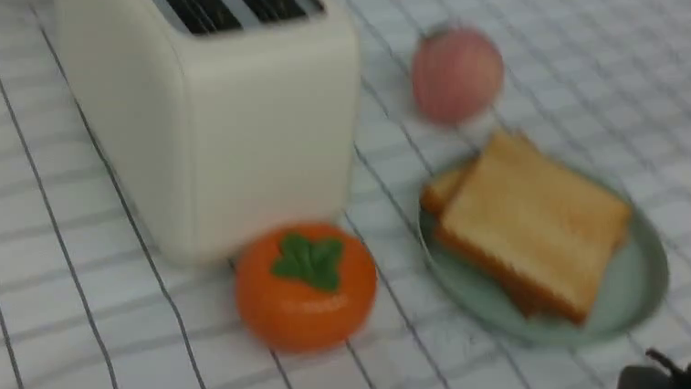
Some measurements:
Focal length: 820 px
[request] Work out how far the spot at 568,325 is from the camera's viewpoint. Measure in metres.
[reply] 0.551 m
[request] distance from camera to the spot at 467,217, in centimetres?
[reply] 55.2 cm
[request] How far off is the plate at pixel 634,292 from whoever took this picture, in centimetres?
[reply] 58.7 cm
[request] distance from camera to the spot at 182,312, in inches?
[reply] 20.2 in
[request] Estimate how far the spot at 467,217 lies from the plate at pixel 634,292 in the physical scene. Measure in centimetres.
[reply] 14.0 cm
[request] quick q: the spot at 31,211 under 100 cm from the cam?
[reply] Yes
